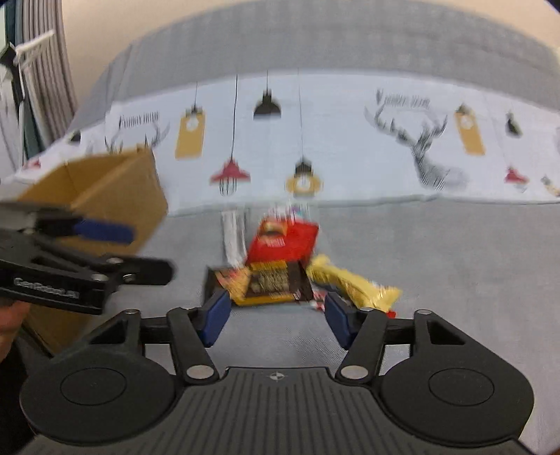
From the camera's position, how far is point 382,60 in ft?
1.482

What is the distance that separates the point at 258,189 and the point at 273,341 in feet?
0.932

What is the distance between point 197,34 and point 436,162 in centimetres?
64.3

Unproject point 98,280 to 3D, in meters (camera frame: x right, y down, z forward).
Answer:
(-0.094, 0.022, 0.111)

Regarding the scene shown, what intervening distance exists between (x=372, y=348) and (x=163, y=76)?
2.308 ft

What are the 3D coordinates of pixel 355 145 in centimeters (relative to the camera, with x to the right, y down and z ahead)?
(13.9, -17.1, 44.9)

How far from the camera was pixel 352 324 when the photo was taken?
94 millimetres

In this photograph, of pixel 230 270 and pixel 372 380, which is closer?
pixel 372 380

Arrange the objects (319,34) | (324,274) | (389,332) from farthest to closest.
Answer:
(319,34) > (324,274) > (389,332)

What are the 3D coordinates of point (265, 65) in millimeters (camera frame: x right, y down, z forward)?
(-32, -378, 487)

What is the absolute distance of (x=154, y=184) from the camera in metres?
0.409

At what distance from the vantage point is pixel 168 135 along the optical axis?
509mm

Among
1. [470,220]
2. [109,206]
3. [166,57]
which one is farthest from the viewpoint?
[166,57]

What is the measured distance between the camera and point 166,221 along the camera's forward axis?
1.442 ft

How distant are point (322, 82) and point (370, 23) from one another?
22.2 cm

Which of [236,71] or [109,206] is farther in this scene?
[236,71]

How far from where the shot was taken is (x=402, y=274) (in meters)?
0.282

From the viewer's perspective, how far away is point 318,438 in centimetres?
3.7

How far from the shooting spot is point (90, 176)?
0.440 metres

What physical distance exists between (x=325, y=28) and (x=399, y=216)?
0.467 m

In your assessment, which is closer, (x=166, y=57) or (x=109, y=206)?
(x=109, y=206)

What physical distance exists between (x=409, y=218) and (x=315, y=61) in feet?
1.284

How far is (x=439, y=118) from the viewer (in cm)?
43.8
